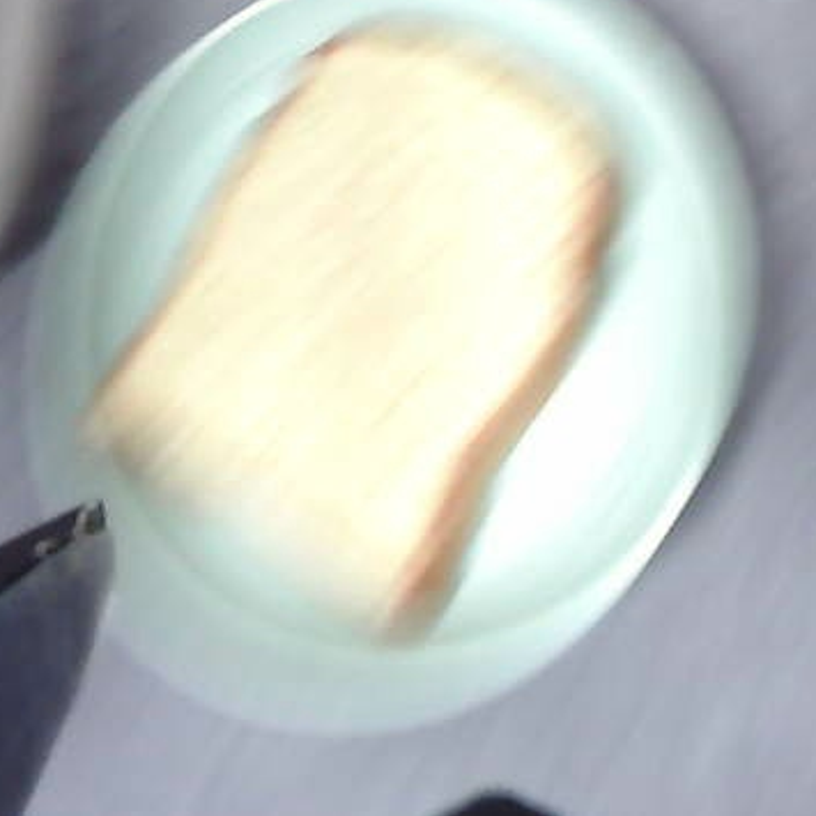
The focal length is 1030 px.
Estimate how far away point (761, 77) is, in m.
0.261
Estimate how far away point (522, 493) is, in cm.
26.5
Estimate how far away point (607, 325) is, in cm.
26.2
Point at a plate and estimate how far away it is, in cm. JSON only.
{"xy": [587, 495], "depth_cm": 25.5}
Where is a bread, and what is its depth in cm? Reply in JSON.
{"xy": [362, 332], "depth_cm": 26.9}
